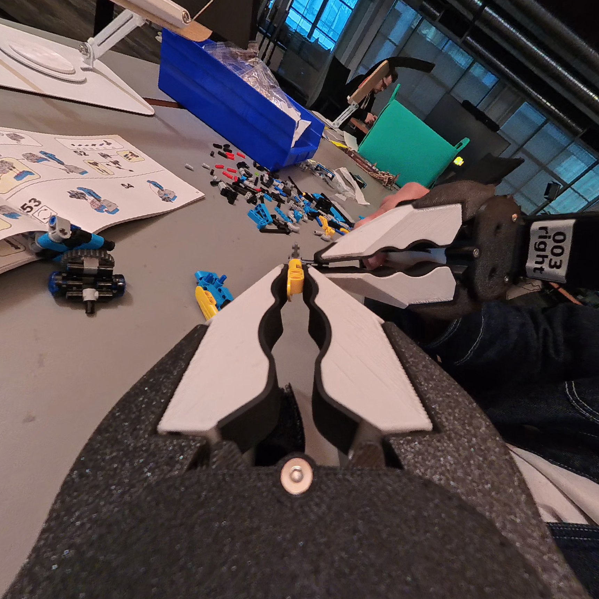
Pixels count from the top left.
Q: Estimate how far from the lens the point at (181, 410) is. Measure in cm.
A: roughly 6.7 centimetres
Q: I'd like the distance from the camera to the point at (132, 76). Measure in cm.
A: roughly 49.0 centimetres
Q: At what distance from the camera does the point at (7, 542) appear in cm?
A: roughly 11.2 centimetres
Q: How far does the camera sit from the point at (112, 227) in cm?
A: roughly 24.4 centimetres
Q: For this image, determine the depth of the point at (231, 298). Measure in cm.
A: roughly 25.3 centimetres
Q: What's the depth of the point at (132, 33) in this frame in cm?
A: roughly 288.4 centimetres
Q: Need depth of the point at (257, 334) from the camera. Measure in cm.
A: roughly 9.0 centimetres
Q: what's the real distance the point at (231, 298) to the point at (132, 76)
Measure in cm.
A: roughly 51.7 centimetres
